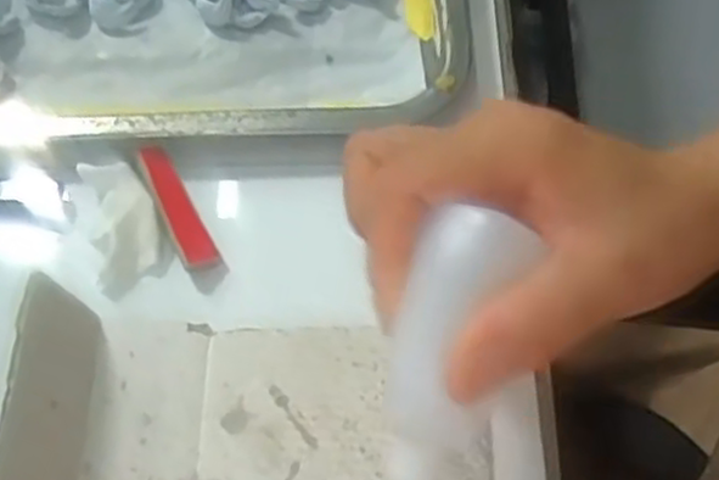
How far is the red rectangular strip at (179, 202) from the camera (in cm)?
37.9
